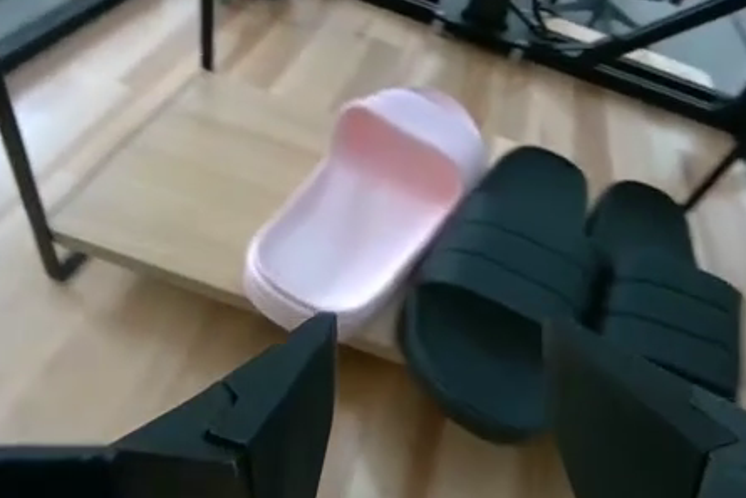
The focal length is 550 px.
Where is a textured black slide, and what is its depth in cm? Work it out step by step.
Location: (507, 267)
Edges: (422, 260), (578, 318)
Size in the image = √((578 − 422)² + (318 − 260)²) = 166 px
Real size ≈ 9.0 cm
Depth = focal length × real size ÷ size in the image = 550 × 9.0 ÷ 166 = 29.8 cm
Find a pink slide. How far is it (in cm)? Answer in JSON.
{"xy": [339, 243], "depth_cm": 32.2}
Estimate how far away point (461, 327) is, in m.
0.298
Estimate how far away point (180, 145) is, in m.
0.381
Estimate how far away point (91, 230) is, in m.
0.315
